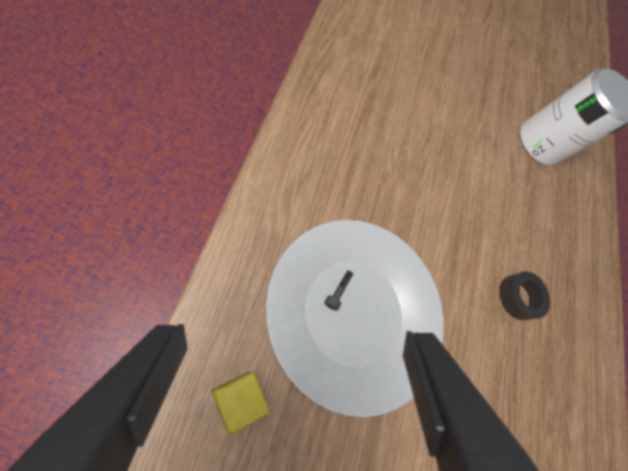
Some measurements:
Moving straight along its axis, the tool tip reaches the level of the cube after 0.095 metres.
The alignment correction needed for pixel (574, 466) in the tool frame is 0.270 metres right and 0.293 metres down.
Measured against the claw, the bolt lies right.
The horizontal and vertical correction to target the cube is 0.049 metres left and 0.143 metres down.
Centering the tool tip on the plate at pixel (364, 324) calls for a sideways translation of 0.051 metres right.
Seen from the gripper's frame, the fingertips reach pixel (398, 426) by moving 0.080 metres right, 0.215 metres down and 0.134 metres forward.
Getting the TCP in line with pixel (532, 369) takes 0.239 metres right and 0.220 metres down.
